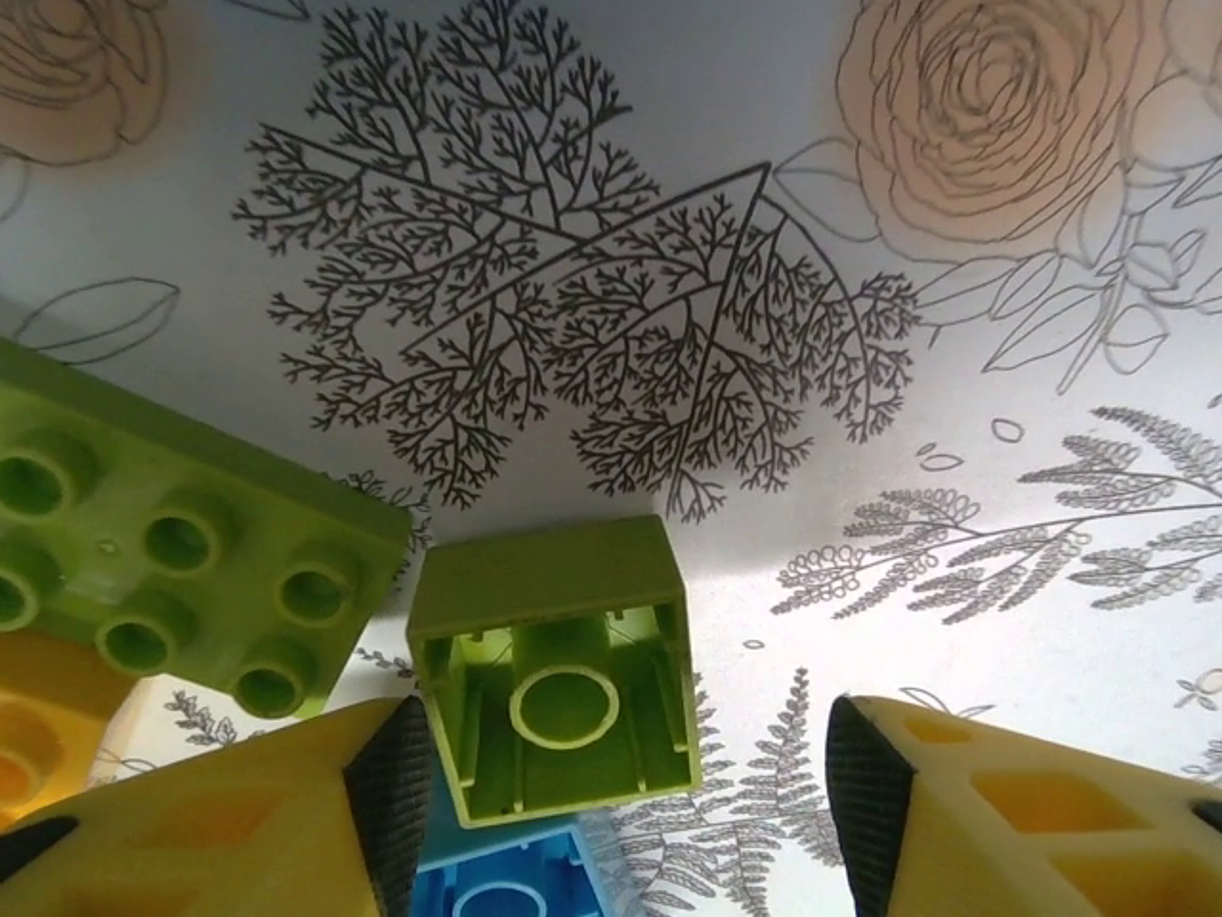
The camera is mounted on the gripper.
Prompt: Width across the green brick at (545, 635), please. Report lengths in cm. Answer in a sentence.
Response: The true width of the green brick at (545, 635) is 3.1 cm.

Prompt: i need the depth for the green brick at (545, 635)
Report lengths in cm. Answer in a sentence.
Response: The green brick at (545, 635) is at a depth of 9.2 cm.

